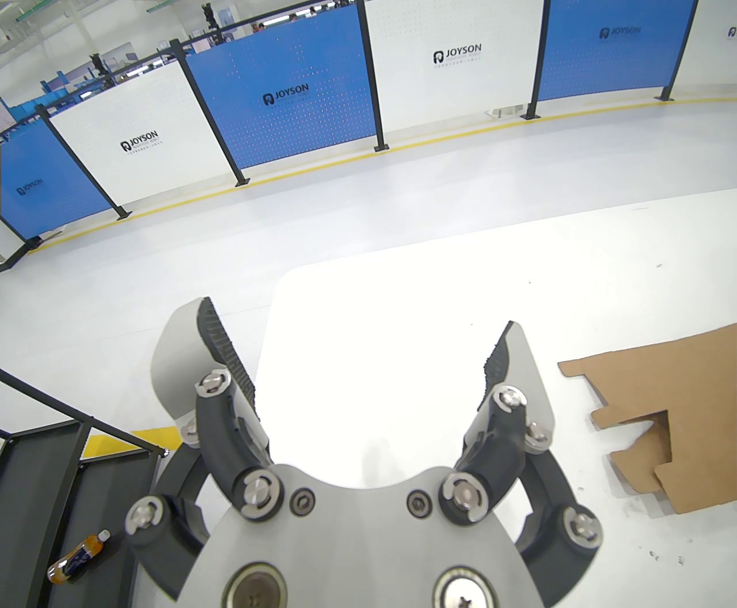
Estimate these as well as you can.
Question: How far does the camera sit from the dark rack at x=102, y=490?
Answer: Maybe 87 cm.

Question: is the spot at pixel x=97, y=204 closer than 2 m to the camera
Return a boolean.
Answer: False

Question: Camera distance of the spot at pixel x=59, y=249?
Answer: Approximately 260 cm.

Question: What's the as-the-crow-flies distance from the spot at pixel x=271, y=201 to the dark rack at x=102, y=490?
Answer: About 211 cm, straight-line.

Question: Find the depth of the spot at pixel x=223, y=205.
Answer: Approximately 242 cm.

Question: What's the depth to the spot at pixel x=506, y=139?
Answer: 228 cm from the camera.

